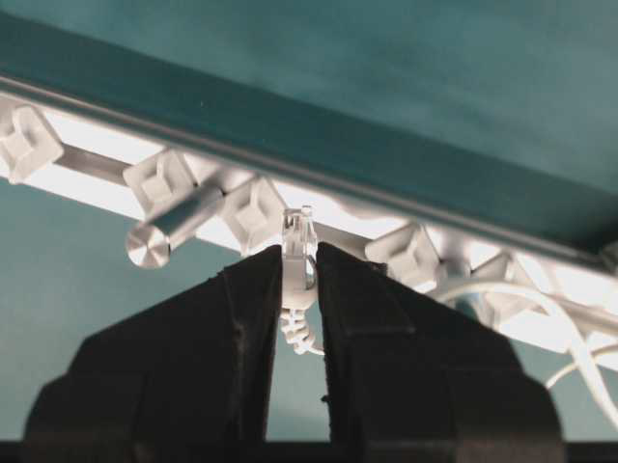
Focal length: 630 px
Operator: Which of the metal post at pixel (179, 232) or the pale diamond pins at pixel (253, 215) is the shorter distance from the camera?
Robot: Should be the metal post.
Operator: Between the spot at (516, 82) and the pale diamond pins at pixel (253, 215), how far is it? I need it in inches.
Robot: My estimate is 4 inches.
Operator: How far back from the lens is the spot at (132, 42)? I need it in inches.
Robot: It's about 9 inches away.
